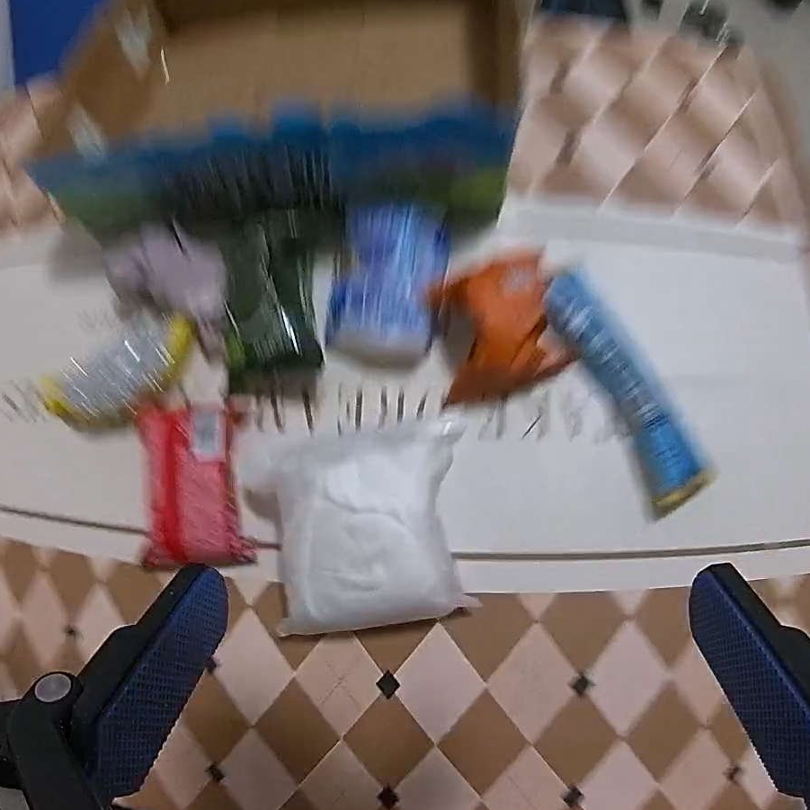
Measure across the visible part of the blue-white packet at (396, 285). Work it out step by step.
Real span ≈ 4.8 cm
Endpoints: (339, 273), (429, 292)
Span in the image = sqrt((429 - 339)^2 + (292 - 273)^2) = 92 px
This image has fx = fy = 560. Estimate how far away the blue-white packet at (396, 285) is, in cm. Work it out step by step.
Depth = focal length * real span / span in the image = 560 * 4.8 / 92 = 29.2 cm
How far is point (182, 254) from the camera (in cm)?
27.4
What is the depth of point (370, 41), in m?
0.336
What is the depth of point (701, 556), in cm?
27.1
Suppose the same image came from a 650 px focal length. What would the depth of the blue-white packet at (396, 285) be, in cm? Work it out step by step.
Depth = focal length * real span / span in the image = 650 * 4.8 / 92 = 33.9 cm
